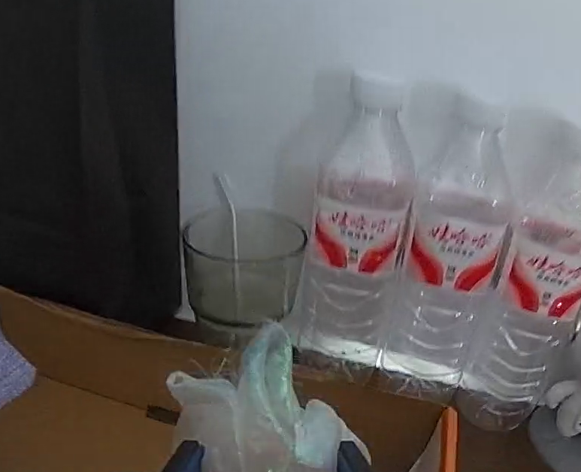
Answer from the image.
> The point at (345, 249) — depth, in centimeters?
Somewhere near 34.5 cm.
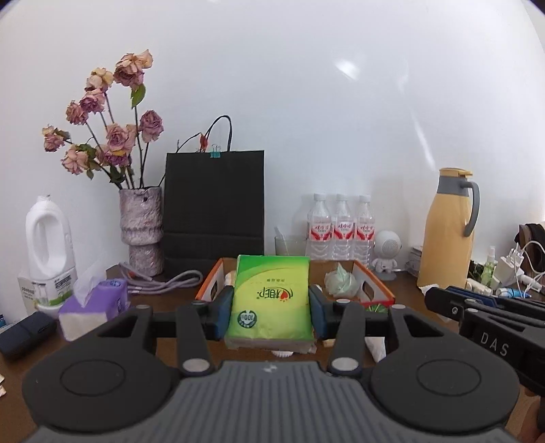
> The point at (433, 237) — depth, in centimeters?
Somewhere near 52.7 cm.
